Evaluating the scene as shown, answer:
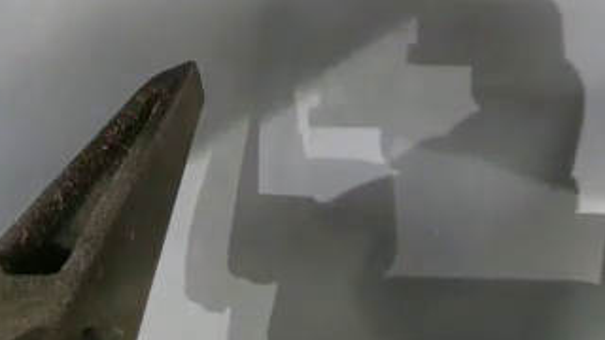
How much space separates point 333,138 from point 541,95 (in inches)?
2.02

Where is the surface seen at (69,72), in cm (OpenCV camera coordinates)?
(-6.5, -2.8, 18.5)

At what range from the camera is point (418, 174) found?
0.146 m

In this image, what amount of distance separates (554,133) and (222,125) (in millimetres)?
84

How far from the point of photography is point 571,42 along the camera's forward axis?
13.8 cm

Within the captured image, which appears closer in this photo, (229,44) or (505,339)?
(505,339)

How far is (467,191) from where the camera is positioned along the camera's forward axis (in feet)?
0.464

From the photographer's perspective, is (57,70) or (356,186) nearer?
(356,186)

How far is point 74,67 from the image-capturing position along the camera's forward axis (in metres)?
0.185

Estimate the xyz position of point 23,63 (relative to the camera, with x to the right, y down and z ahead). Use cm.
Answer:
(-8.0, -3.2, 19.2)

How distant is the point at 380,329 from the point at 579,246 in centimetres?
4.8

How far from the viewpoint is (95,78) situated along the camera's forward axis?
182 millimetres

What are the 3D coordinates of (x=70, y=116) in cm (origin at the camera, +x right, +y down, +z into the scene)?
(-6.3, -1.5, 18.2)

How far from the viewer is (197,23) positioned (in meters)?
0.174

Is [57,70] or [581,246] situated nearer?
[581,246]

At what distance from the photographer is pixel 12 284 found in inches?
3.27

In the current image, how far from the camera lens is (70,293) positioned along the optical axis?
0.081 m

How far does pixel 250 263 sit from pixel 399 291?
37 millimetres

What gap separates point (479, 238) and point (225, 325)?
0.064 meters

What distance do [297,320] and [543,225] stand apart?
0.200 ft

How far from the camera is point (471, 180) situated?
0.464ft
